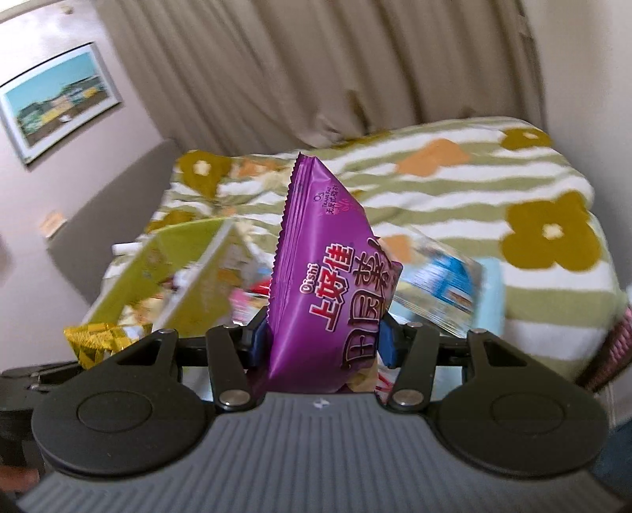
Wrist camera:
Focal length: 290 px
How far does pixel x=484, y=201 lie from the point of view of this shot in metres? Answer in JSON.
Answer:
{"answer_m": 0.707}
How do pixel x=507, y=152 and pixel x=515, y=238 compare, which is closer to the camera? Answer in JSON.
Answer:
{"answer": "pixel x=515, y=238"}
What's the depth to pixel x=464, y=111 in metres? Answer in JSON.
Answer:
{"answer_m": 1.166}
Distance from camera to pixel x=331, y=131: does it exceed 0.6 meters? Answer in JSON.
Answer:
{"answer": true}
In the actual world, pixel x=303, y=227 is how far from pixel x=331, y=131 in metres? Answer in JSON.
Answer:
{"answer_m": 1.378}
So which is further, pixel x=303, y=227 or pixel x=187, y=481? Answer in JSON.
Answer:
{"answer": "pixel x=303, y=227"}
